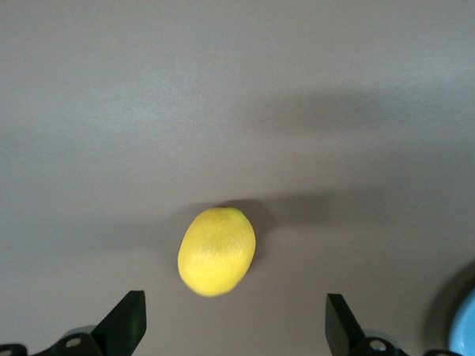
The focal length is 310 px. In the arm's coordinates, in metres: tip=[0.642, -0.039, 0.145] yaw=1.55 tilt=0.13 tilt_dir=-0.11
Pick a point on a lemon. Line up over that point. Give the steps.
Lemon: pixel (217, 251)
Where the gripper would land: (243, 246)
Offset right in the image ~ -0.021 m
Offset up in the image ~ -0.001 m
Image right, in the arm's axes = (cos(yaw), sin(yaw)) = (cos(1.55), sin(1.55)) = (0.021, 1.000)
Image up, in the arm's axes = (-sin(yaw), cos(yaw)) = (-1.000, 0.021)
Move = offset right * image right + offset up * image up = -0.021 * (0.021, 1.000) + (-0.001) * (-1.000, 0.021) = (0.001, -0.021) m
New position = tip + move = (0.642, -0.039) + (0.001, -0.021) = (0.643, -0.060) m
Distance to move = sqrt(0.001**2 + (-0.021)**2) = 0.021 m
Lined up before moving (within 0.02 m)? 0.021 >= 0.02, so no
